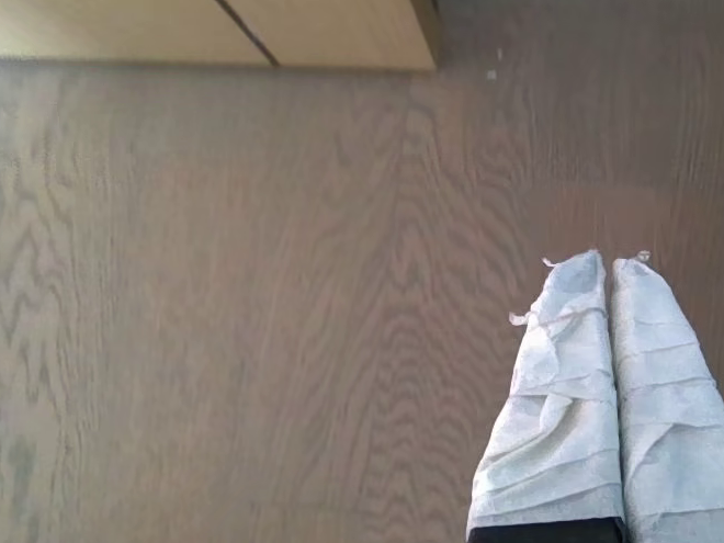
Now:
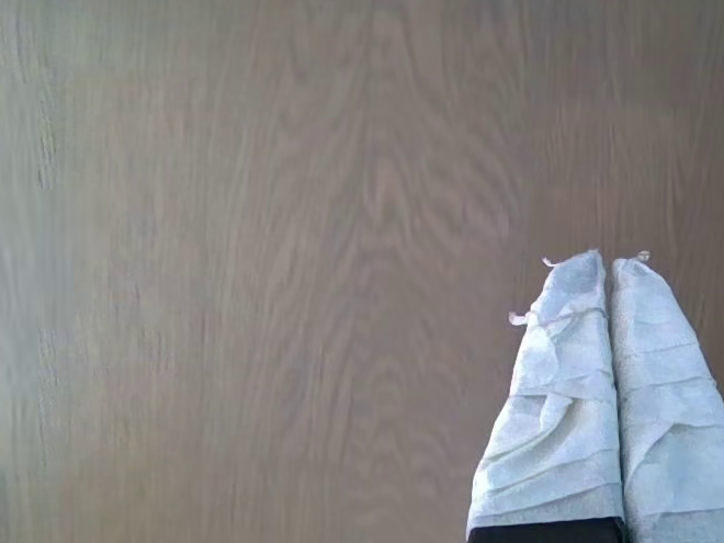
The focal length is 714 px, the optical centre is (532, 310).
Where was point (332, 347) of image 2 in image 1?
[356, 393]
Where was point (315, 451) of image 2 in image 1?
[334, 492]
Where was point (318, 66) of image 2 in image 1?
[359, 154]
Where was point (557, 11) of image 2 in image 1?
[558, 112]
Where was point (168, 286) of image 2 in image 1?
[213, 339]
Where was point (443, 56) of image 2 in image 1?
[463, 147]
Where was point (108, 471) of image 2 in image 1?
[137, 512]
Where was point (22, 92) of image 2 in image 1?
[107, 175]
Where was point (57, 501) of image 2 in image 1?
out of view
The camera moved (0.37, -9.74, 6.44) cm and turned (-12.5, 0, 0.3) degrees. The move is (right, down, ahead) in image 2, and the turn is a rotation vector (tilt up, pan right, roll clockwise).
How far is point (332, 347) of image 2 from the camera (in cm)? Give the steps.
Same point in image 1: (356, 393)
Lens distortion: small
Without the rotation = (356, 393) rotated by (12.5, 0, -0.3) degrees = (356, 238)
Shift in y = 238 - 347 = -109 px
Pixels from centre = 238 - 310 = -72 px
Depth = (focal length * move down - pixels from centre * move ahead) / shift = (714 * (-9.74) - (-72) * 6.44) / (-109) = (-6954.36 - (-463.68)) / (-109) = -6490.68 / (-109) = 59.5 cm
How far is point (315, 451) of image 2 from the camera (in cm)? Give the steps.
Same point in image 1: (334, 492)
Lens distortion: small
Without the rotation = (334, 492) rotated by (12.5, 0, -0.3) degrees = (341, 333)
Shift in y = 333 - 451 = -118 px
Pixels from centre = 333 - 310 = 23 px
Depth = (focal length * move down - pixels from centre * move ahead) / shift = (714 * (-9.74) - 23 * 6.44) / (-118) = (-6954.36 - 148.12) / (-118) = -7102.48 / (-118) = 60.2 cm
